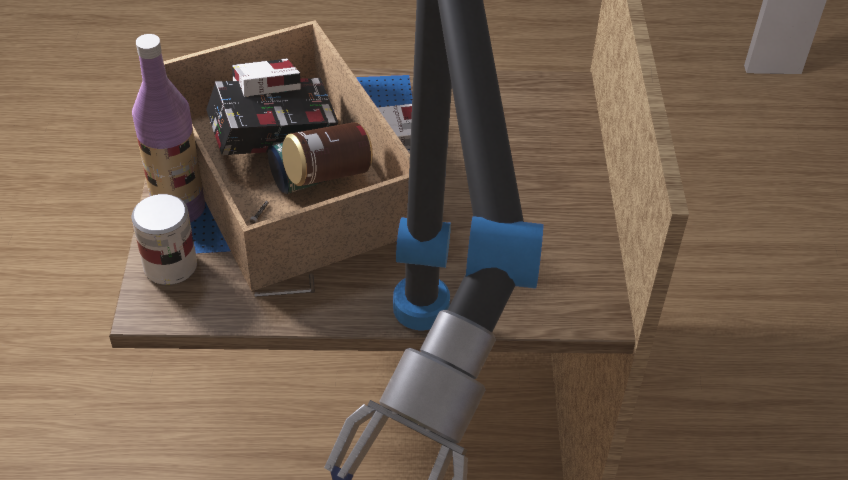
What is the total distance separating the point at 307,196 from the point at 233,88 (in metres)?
0.19

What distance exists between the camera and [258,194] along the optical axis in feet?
5.56

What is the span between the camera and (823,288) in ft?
8.25

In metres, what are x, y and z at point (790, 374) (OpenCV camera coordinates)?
(0.754, 0.277, 2.353)

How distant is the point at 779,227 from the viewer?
263.7cm

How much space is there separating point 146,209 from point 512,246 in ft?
2.28

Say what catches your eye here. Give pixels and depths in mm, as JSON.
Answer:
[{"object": "bottle", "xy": [166, 132], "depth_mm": 1523}, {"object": "box", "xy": [266, 115], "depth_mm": 1674}]

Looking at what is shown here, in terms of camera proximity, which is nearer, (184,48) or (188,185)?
(188,185)

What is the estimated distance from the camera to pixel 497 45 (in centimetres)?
307.1

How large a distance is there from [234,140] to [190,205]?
0.378ft

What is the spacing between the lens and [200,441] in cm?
220.9

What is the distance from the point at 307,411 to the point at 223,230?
732 mm

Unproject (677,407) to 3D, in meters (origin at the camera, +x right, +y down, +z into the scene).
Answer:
(0.507, 0.335, 2.290)

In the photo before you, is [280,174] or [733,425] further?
[733,425]

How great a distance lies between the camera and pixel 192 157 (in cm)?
158.7

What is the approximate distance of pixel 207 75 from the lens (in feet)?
5.78

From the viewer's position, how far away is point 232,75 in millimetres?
1784

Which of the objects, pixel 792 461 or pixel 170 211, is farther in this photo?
pixel 792 461
